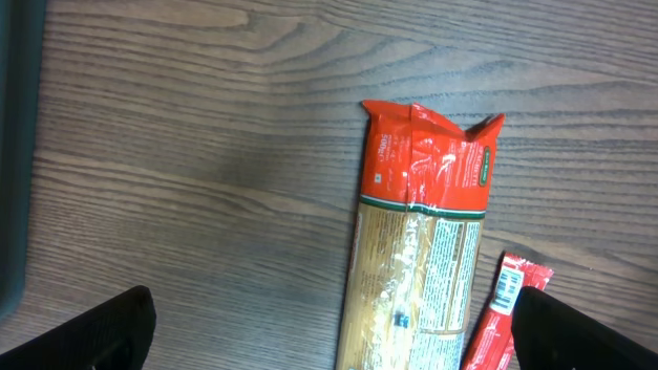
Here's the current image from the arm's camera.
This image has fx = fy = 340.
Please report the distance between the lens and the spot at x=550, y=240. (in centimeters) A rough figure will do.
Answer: About 25 centimeters.
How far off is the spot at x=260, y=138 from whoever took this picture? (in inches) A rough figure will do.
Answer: It's about 10 inches away.
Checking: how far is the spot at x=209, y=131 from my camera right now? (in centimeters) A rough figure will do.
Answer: Roughly 24 centimeters.
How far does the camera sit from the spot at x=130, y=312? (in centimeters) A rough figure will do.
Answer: Estimated at 9 centimeters.
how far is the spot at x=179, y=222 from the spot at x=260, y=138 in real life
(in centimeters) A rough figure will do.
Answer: Close to 9 centimeters.
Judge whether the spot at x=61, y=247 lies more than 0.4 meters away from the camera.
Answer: No.
